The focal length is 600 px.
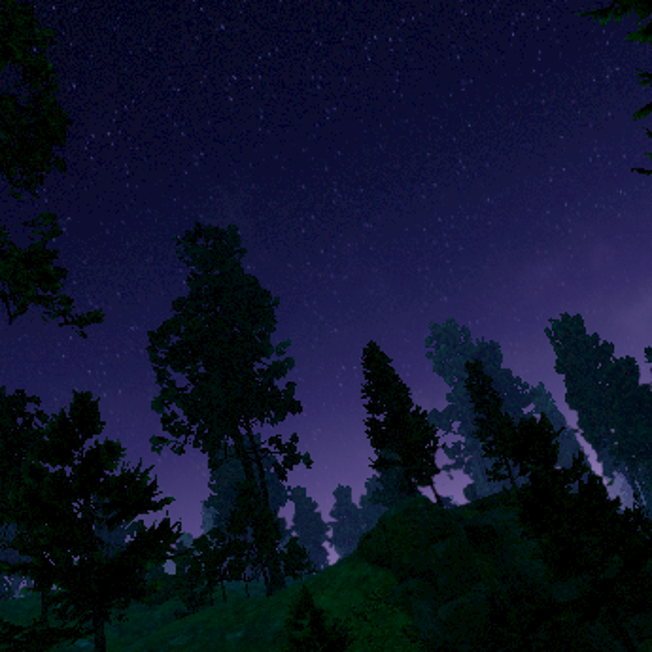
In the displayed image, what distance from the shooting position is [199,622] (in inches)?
1716

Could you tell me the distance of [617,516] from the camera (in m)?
22.8

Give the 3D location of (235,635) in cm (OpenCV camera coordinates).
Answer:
(-553, 1990, 3852)

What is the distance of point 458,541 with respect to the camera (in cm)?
3614

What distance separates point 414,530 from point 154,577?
51815 millimetres

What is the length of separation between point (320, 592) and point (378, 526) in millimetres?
5672

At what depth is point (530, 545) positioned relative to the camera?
1420 inches

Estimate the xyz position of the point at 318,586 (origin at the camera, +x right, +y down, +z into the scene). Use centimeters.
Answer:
(-25, 1754, 3984)

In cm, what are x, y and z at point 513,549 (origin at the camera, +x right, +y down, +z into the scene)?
(1195, 1407, 3593)

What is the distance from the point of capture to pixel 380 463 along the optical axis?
164ft

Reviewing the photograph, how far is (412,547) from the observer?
3645cm

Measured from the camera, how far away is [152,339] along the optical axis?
6140cm

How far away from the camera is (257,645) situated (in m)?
36.5

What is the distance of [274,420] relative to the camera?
6339 cm

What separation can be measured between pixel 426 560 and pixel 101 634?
17864 millimetres
